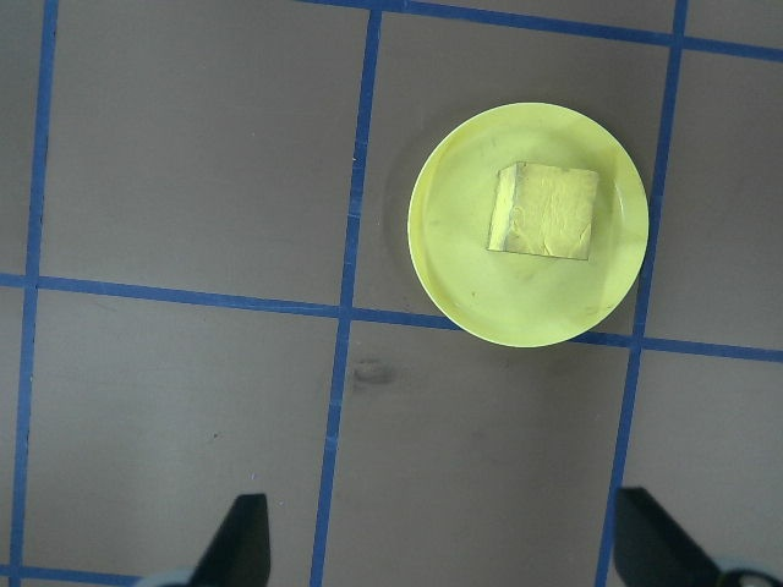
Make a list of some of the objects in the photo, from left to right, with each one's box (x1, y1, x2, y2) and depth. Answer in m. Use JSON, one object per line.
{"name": "yellow plate", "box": [407, 103, 648, 347], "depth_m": 0.448}
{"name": "yellow cube", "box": [487, 161, 599, 260], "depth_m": 0.384}

